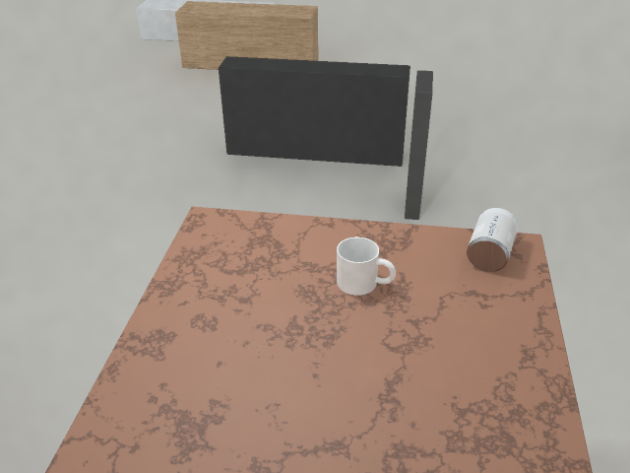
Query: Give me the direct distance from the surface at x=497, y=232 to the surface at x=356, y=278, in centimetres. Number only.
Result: 27
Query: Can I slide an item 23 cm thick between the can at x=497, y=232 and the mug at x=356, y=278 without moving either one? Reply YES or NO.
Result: NO
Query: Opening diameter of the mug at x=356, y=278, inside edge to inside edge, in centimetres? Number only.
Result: 7
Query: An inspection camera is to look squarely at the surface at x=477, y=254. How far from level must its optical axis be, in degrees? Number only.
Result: 0
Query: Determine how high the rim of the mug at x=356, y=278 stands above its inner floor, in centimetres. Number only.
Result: 7
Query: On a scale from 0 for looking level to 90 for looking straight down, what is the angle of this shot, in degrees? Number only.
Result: 36
